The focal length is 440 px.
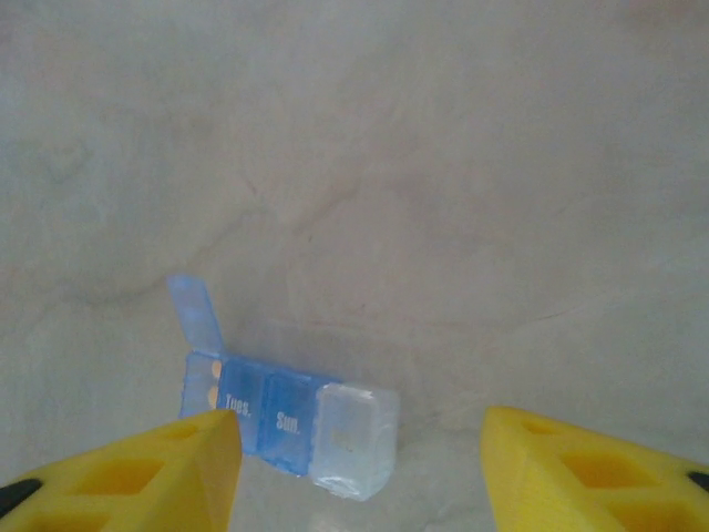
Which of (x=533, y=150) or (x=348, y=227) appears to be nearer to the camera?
(x=533, y=150)

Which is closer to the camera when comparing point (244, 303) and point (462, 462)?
point (462, 462)

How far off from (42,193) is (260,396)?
33.2 centimetres

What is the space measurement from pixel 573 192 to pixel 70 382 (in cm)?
35.4

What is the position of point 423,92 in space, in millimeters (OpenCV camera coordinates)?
(33, -78, 192)

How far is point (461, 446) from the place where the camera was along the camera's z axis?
16.5 cm

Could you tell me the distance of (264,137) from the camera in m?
0.243

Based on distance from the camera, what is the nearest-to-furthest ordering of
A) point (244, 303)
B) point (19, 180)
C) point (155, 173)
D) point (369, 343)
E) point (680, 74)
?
point (680, 74) → point (369, 343) → point (244, 303) → point (155, 173) → point (19, 180)

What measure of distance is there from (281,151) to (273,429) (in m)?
0.141

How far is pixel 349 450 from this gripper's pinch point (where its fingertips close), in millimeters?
85

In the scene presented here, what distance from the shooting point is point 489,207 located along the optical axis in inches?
6.72

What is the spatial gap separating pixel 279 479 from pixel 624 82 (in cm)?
22.0

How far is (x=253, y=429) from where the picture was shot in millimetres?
192

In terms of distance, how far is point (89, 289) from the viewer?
325mm

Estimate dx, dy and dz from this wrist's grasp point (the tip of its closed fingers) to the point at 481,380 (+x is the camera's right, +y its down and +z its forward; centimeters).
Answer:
(4.8, 0.8, 7.2)

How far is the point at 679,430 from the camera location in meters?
0.131

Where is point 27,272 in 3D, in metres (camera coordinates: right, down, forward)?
(-0.288, 0.004, 0.386)

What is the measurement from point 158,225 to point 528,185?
0.229 m

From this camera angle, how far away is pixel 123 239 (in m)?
0.308

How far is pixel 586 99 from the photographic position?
6.15 inches

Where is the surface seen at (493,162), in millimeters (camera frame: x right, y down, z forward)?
(57, -42, 172)

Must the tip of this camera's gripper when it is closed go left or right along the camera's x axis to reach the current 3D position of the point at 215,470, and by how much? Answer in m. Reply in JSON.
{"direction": "left", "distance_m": 0.025}

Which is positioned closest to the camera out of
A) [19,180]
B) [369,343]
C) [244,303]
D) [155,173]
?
[369,343]

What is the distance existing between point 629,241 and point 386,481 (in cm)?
12.8

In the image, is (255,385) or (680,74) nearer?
(680,74)

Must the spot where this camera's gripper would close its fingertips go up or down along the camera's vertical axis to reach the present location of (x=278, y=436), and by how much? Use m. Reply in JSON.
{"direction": "down", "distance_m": 0.036}

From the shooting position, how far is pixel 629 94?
0.149m
